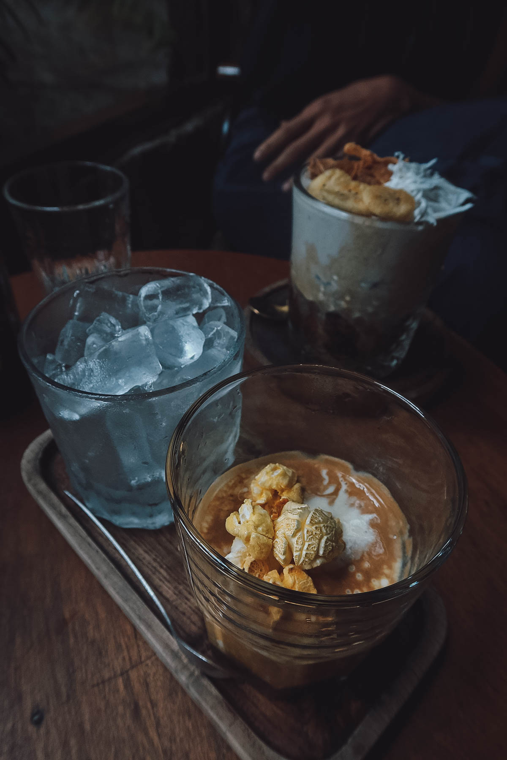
1. I'm wondering whether the glass of ice water seen at (131, 379) is less wide than 0.16 meters. (Y/N)
Y
2. Tell me the distance from the viewpoint to the spoon seen at (183, 646). Give it in metres.
0.225 meters
3. Say the depth of the ice cube seen at (116, 365). Give it in metres.
0.233 meters
4. How long do you think the ice cube seen at (116, 365) is (metres)?
0.035 meters
5. How far back from the lens is the glass of ice water seen at (131, 379) (metres)?
0.230 meters
